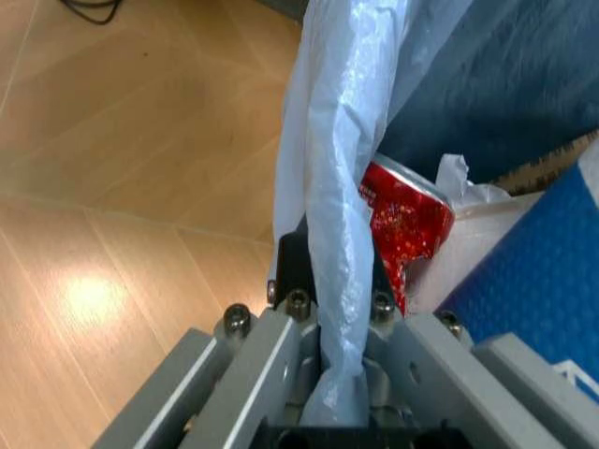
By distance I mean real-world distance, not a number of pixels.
Question: What distance is there between the spot at column 63, row 37 and the spot at column 151, row 168?
Answer: 33 cm

Question: What's the camera's distance to the spot at column 191, row 120?
Answer: 82 cm

Question: Determine whether the spot at column 167, row 248 or the spot at column 219, row 66 is closer to the camera.
Answer: The spot at column 167, row 248

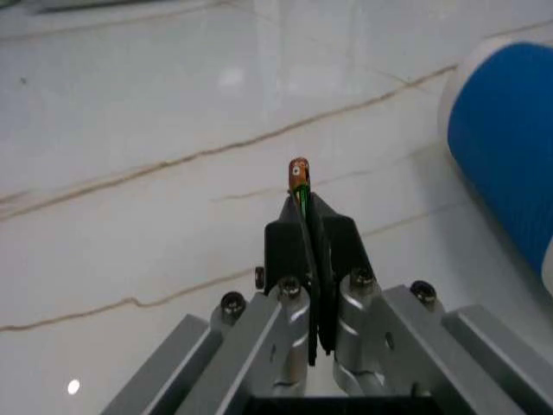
Question: What distance is there between the spot at column 157, row 60 and the spot at column 496, row 247?
Answer: 31 cm

Question: What's the camera's distance to the spot at column 15, row 190?
Answer: 20 cm

Question: Determine whether the spot at column 157, row 60 or the spot at column 45, row 311 is closer to the camera.
Answer: The spot at column 45, row 311

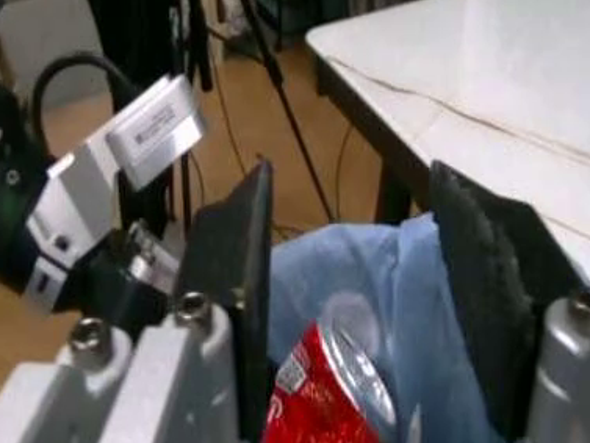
Question: What distance is there between the spot at column 223, row 163 and the spot at column 288, row 229?
Answer: 47 cm

Question: What's the camera's distance to the spot at column 288, row 229?
Answer: 173 cm

Question: Determine whether the spot at column 481, row 138 or the spot at column 223, row 163 is closer to the camera.
Answer: The spot at column 481, row 138

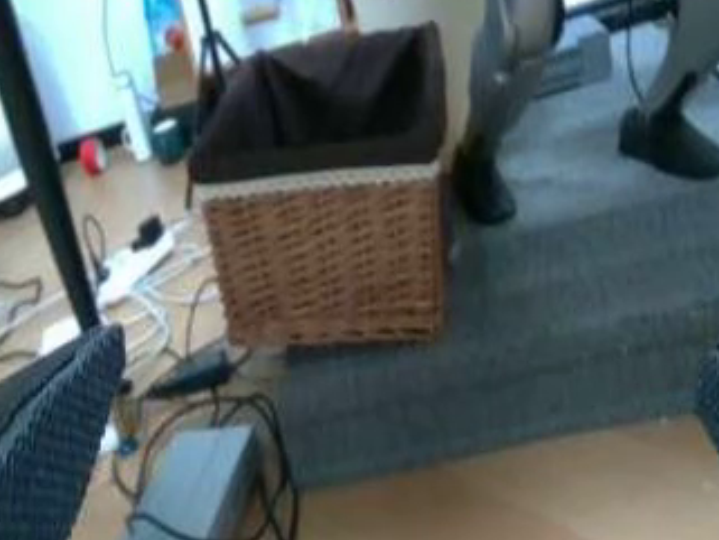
Question: What distance is there between the spot at column 514, row 373 and the spot at column 637, row 41?
Answer: 97 cm

Question: What's the camera's distance to the spot at column 514, row 373?
Answer: 90 cm

Question: Determine whether the spot at column 704, row 10 or the spot at column 34, row 263 is closer to the camera.
Answer: The spot at column 704, row 10

